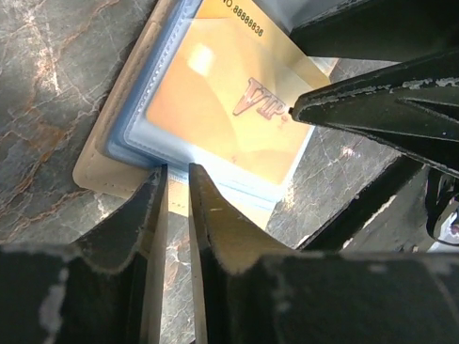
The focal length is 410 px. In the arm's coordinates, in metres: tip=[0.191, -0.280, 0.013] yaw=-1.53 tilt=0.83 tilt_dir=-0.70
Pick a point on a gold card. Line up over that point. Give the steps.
Gold card: at (241, 72)
Going straight down, the gripper lands at: (165, 167)
Offset right in the picture ≈ 0.025 m
Offset up in the picture ≈ 0.035 m
Picture right, in the arm's axes = (cos(yaw), sin(yaw)) = (cos(-1.53), sin(-1.53)) = (0.041, -0.999)
Picture up, in the arm's axes = (-sin(yaw), cos(yaw)) = (0.999, 0.041)
Move = offset right × picture right + offset up × picture up = 0.025 × (0.041, -0.999) + 0.035 × (0.999, 0.041) = (0.036, -0.024) m
Target = tip + move = (0.191, -0.280) + (0.036, -0.024) = (0.227, -0.304) m
Length of the move = √(0.036² + (-0.024)²) = 0.043 m
Lined up before moving (within 0.02 m)? 0.043 ≥ 0.02, so no
